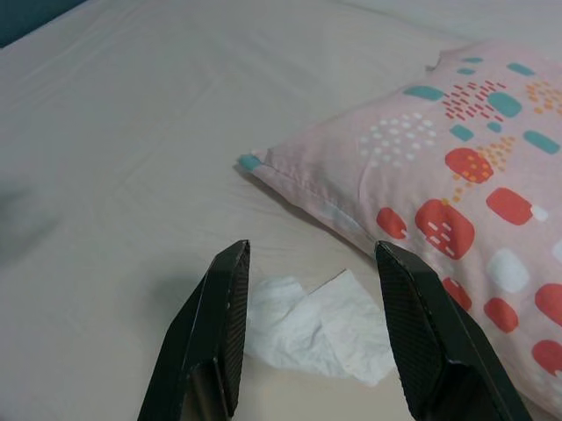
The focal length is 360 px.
the spot at pixel (271, 100)/the tissue near (307, 329) farther from lens: the spot at pixel (271, 100)
the spot at pixel (518, 346)/the spot at pixel (346, 324) farther from lens: the spot at pixel (346, 324)
the spot at pixel (375, 346)/the spot at pixel (192, 88) farther from lens: the spot at pixel (192, 88)
the spot at pixel (37, 139)/the spot at pixel (262, 63) farther from lens: the spot at pixel (262, 63)
estimated 3D distance, the spot at pixel (375, 346) to the tissue near (307, 329): 6.2 cm
d(the spot at pixel (37, 139), the spot at pixel (346, 324)): 45.1 cm
